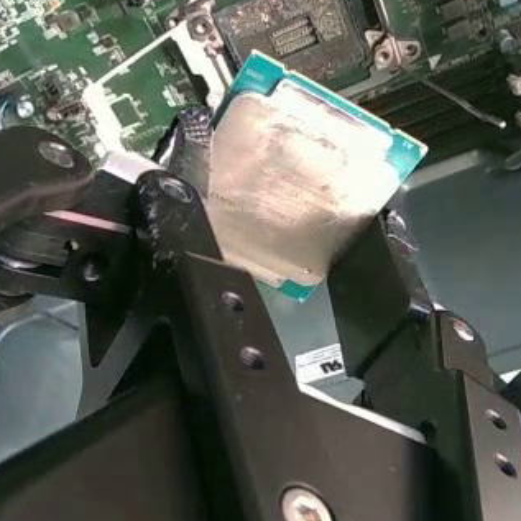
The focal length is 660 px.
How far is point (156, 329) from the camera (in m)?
0.090
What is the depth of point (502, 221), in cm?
29.0
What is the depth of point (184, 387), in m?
0.078
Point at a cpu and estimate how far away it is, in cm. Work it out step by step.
Location: (303, 198)
Endpoints: (210, 136), (364, 224)
Apparent size = √((364 − 210)² + (224 − 136)²) = 177 px
Physical size ≈ 3.9 cm
Depth = focal length × physical size / apparent size = 660 × 3.9 / 177 = 14.5 cm
